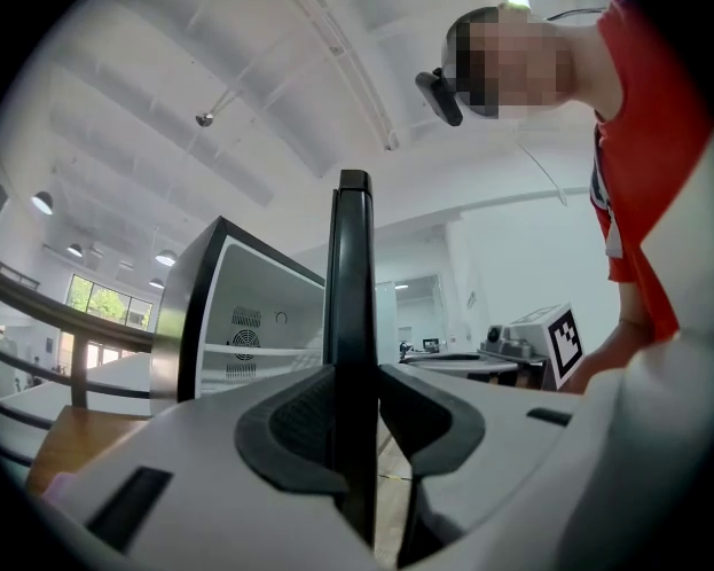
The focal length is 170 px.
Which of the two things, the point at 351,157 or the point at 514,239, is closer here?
the point at 514,239

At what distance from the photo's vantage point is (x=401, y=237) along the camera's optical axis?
146.89 inches

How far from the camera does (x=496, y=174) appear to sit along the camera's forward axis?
1.269 m

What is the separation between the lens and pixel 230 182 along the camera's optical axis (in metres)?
2.560

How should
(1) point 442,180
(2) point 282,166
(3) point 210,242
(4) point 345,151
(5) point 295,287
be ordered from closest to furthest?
(3) point 210,242
(5) point 295,287
(1) point 442,180
(4) point 345,151
(2) point 282,166

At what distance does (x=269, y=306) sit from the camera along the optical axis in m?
0.510

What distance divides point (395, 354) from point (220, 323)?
337.9 cm

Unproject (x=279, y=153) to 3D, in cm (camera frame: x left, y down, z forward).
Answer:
(127.4, -215.8, 227.1)

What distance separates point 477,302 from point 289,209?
3044 mm

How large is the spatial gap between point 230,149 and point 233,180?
0.645 m

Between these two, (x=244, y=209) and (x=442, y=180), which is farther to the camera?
(x=244, y=209)

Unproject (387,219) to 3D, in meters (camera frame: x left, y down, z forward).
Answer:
(-0.319, -0.682, 1.705)

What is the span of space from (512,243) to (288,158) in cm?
307.8

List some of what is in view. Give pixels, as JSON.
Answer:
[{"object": "black cabinet", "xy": [197, 326]}, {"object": "fridge door", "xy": [353, 314]}]

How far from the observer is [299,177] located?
2.784m

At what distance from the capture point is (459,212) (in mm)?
1445

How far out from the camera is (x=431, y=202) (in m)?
1.527

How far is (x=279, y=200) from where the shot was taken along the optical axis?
3087 millimetres
